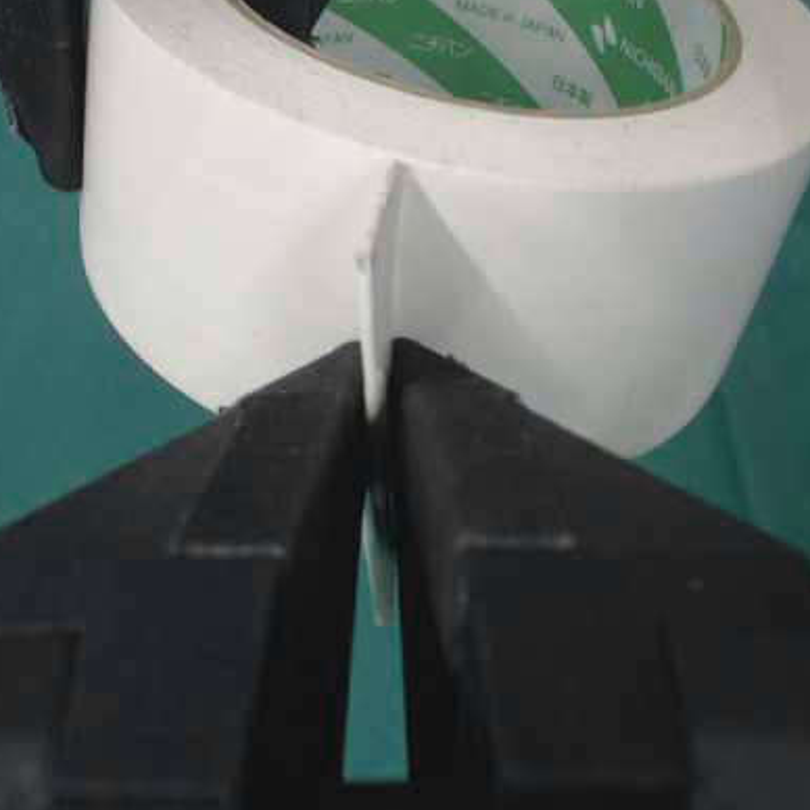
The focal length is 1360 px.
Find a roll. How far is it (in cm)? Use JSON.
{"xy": [533, 153], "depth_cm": 14.2}
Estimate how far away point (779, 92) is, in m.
0.16
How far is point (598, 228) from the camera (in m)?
0.14
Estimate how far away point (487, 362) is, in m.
0.15
